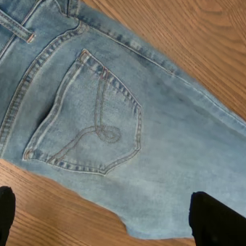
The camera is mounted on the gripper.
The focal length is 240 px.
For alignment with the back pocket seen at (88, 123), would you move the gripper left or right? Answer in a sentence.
Pretty sure it's left.

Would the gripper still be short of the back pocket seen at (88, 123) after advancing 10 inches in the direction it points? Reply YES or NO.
NO

